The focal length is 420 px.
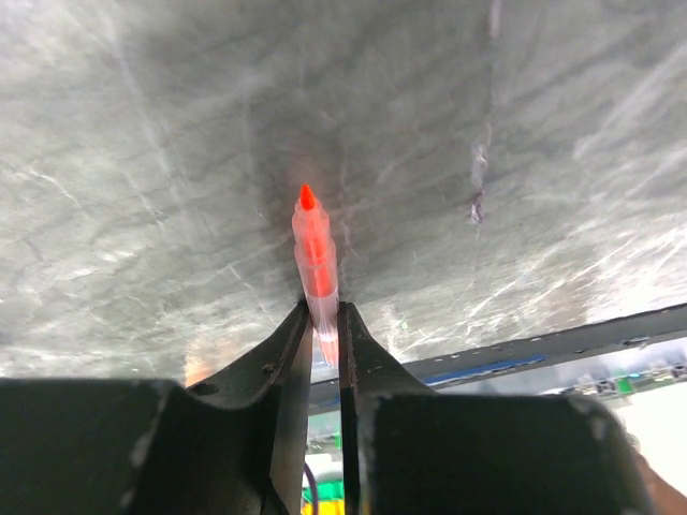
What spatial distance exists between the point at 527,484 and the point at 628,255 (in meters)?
0.16

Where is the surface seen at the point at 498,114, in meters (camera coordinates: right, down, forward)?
(0.029, -0.027, 0.076)

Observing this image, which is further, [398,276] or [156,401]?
[398,276]

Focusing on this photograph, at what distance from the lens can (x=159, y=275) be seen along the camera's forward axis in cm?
11.1

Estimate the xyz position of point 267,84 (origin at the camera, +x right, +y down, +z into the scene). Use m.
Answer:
(-0.011, -0.026, 0.063)

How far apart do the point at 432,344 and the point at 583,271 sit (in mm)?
97

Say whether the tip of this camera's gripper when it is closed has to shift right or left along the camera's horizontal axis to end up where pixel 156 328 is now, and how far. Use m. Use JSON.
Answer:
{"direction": "left", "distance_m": 0.059}

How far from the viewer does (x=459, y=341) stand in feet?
0.80

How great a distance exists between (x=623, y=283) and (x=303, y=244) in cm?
16.5

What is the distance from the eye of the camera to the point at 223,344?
176 millimetres

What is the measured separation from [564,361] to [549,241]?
0.27m

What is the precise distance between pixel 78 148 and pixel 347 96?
4.4 cm

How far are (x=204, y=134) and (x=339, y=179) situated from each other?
0.093 ft

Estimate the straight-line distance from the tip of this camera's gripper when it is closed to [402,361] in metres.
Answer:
0.13

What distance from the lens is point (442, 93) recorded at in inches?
2.74

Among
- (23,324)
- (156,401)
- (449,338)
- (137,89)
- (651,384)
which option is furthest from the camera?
(651,384)

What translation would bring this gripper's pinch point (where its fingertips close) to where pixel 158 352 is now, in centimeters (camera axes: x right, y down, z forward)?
(-6.9, 2.0, 2.1)

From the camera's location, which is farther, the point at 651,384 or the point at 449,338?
the point at 651,384

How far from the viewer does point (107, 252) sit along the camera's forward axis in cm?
9.7

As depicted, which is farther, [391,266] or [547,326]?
[547,326]

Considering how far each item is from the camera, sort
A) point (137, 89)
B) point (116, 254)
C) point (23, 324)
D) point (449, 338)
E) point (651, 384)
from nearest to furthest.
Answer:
point (137, 89) < point (116, 254) < point (23, 324) < point (449, 338) < point (651, 384)

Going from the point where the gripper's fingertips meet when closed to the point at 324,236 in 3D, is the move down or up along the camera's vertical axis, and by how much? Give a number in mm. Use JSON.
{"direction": "up", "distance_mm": 23}

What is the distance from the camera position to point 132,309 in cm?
12.8

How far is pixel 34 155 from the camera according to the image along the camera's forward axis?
6.7 cm

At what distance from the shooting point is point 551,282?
172 millimetres

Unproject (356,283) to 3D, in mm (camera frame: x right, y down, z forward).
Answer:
(5, 8, 138)

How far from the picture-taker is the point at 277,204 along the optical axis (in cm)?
9.1
